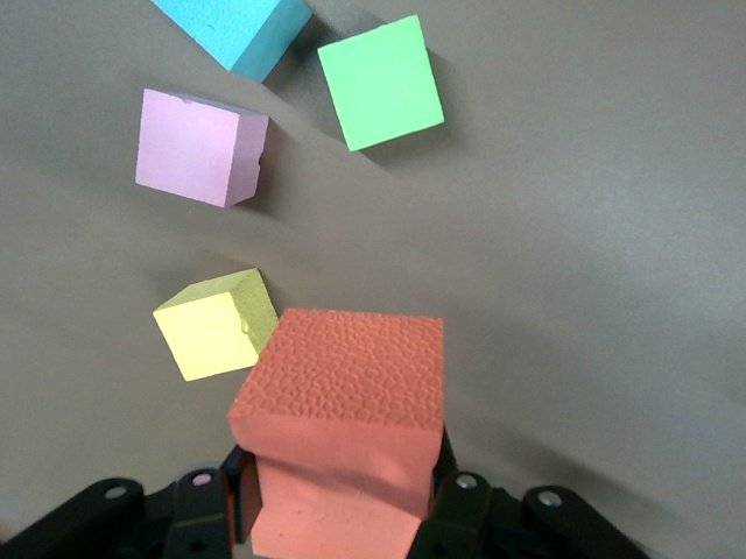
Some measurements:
1. When the pink block at 201,150 and the green block at 379,72 are slid together sideways, which edge of the green block at 379,72 makes contact, right or left? Return JSON.
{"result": "left"}
2. If the image is revealed gradually from the bottom up, which of the orange block at 338,408 or the pink block at 201,150 appears first? Return JSON.
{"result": "the orange block"}
3. With view-space z negative in front of the camera, would the pink block at 201,150 or the orange block at 338,408 have a z of greater magnitude? Answer the orange block at 338,408 or the pink block at 201,150. Return JSON.
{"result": "the pink block"}
4. If the pink block at 201,150 got shoved toward the green block at 379,72, would it move to the right from the camera's view? Return JSON.
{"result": "yes"}
5. To centre the yellow foam cube at 218,323 by trimming the frame, which side should I trim, left or right? Return JSON.
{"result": "right"}
6. Plotting raw top-origin pixel (x, y) centers on a standard y-up chart, which point sits nearer the chart's top, the green block at 379,72 or the orange block at 338,408? Return JSON.
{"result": "the orange block"}
